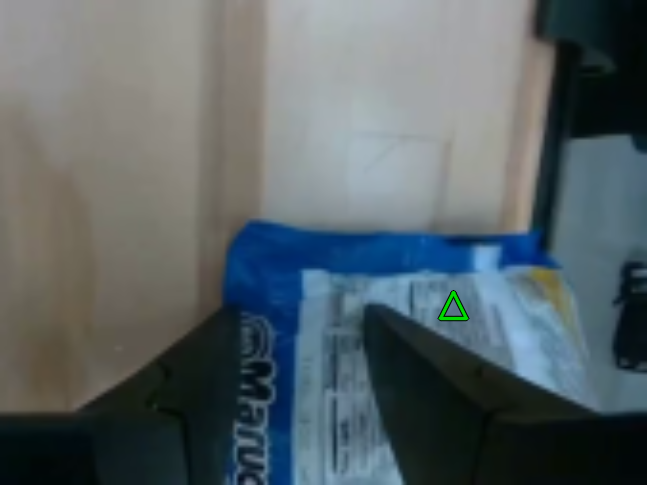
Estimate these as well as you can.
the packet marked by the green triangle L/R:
right
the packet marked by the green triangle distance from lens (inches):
5
